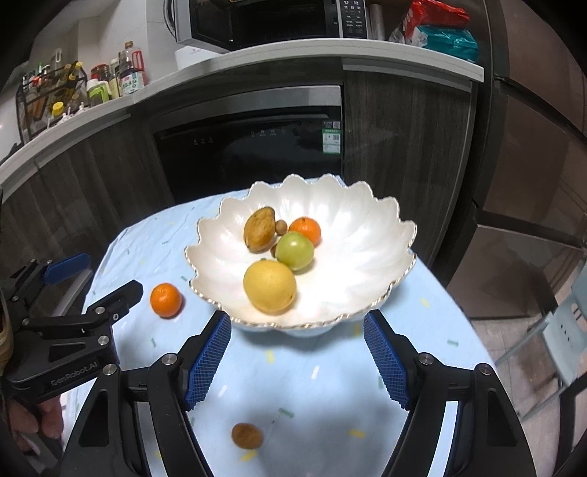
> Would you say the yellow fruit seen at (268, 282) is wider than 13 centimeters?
No
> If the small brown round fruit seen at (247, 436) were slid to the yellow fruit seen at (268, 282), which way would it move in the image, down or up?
Up
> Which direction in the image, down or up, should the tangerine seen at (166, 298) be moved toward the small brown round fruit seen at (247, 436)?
Down
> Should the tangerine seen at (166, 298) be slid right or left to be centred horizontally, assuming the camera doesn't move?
Right
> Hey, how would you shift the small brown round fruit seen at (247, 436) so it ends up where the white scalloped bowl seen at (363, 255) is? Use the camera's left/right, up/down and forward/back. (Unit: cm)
13.3 centimeters to the right, then 15.0 centimeters up, then 16.1 centimeters forward
